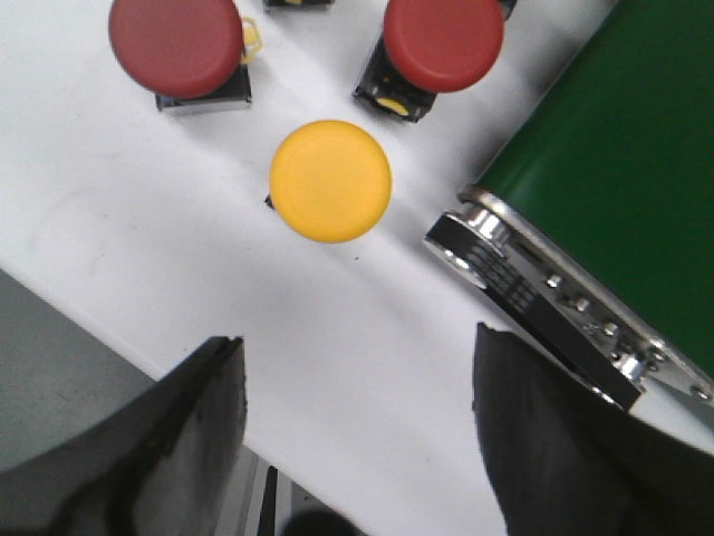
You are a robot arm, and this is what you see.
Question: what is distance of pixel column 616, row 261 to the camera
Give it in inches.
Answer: 7.6

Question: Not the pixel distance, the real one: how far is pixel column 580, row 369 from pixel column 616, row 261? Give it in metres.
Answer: 0.048

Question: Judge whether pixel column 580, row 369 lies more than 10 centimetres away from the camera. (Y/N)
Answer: Y

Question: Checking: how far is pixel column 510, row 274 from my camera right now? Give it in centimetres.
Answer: 19.0

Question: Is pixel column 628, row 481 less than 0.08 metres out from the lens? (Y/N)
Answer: Y

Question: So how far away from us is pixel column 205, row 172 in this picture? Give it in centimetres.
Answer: 23.9

